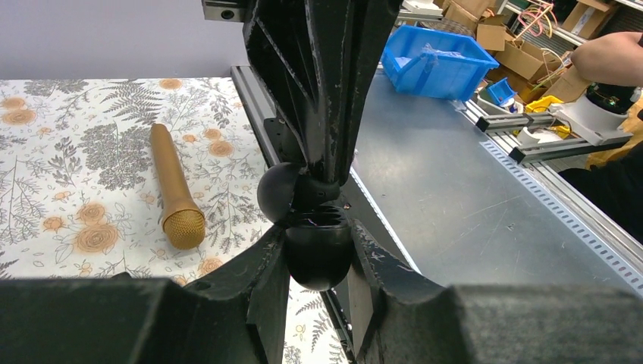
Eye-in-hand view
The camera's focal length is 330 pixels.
pixel (531, 36) z-depth = 340 centimetres
more distant: pixel (65, 186) or pixel (315, 130) = pixel (65, 186)
spatial distance pixel (134, 145) to pixel (509, 40) = 362 centimetres
